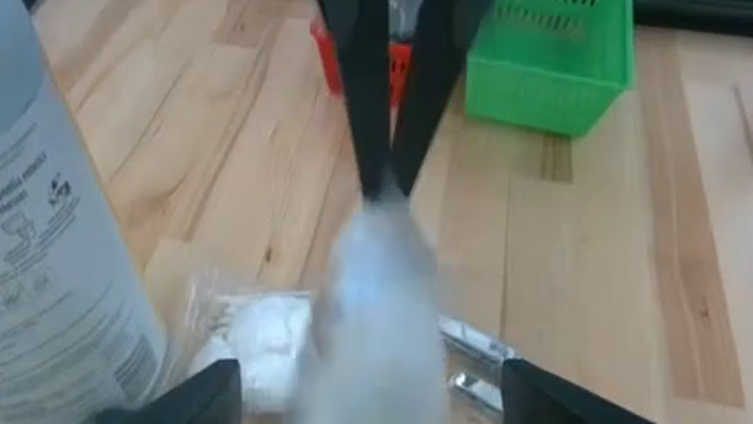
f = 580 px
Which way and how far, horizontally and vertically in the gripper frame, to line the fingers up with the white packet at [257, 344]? In the gripper frame, pointing the fingers straight at the white packet at [257, 344] calls for a shift of 1.9 in left and 3.1 in down.
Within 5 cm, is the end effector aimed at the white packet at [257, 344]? No.
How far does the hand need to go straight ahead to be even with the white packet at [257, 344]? The fingertips would come level with the white packet at [257, 344] after a forward move of 7.1 in.
